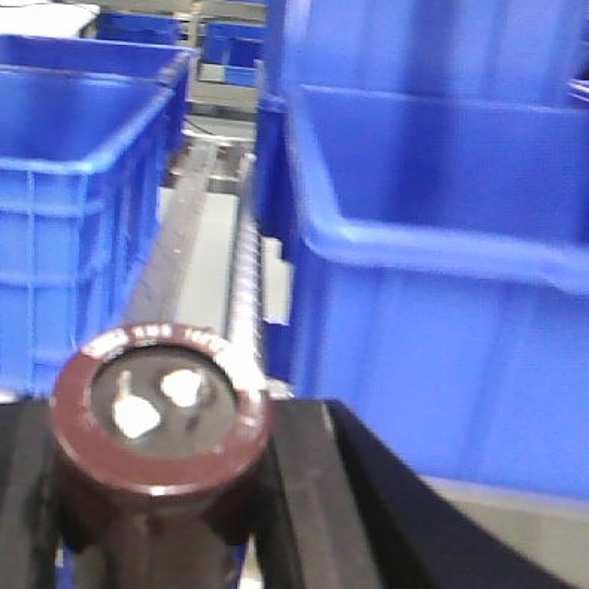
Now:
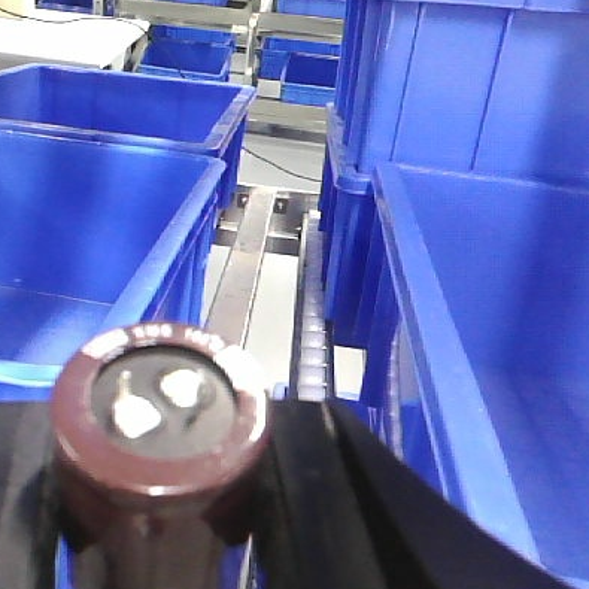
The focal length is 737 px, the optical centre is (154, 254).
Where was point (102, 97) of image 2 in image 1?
[64, 59]
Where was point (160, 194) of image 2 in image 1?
[121, 118]
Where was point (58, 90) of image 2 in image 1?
[25, 53]
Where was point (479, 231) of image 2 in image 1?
[366, 135]
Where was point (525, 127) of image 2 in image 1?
[395, 53]
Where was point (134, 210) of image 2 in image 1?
[102, 133]
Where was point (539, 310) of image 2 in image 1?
[412, 194]
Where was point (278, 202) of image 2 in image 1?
[220, 149]
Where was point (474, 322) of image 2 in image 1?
[366, 207]
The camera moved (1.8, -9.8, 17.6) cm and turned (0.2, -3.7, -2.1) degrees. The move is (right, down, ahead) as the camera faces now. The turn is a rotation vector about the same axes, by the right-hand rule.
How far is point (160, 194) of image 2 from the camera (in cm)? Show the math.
Match in image 1: (121, 118)
Lens distortion: small
Corrected for the turn = (121, 118) rotated by (-0.2, 3.7, 2.1) degrees = (174, 120)
Shift in y = 120 - 194 = -74 px
Pixels from centre = 120 - 254 = -134 px
Depth = (focal length × move down - pixels from centre × move ahead) / shift = (737 × (-9.8) - (-134) × 17.6) / (-74) = (-7222.6 - (-2358.4)) / (-74) = -4864.2 / (-74) = 65.7 cm
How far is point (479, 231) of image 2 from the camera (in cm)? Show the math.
Match in image 1: (366, 135)
Lens distortion: small
Corrected for the turn = (366, 135) rotated by (-0.2, 3.7, 2.1) degrees = (423, 144)
Shift in y = 144 - 231 = -87 px
Pixels from centre = 144 - 254 = -110 px
Depth = (focal length × move down - pixels from centre × move ahead) / shift = (737 × (-9.8) - (-110) × 17.6) / (-87) = (-7222.6 - (-1936)) / (-87) = -5286.6 / (-87) = 60.8 cm
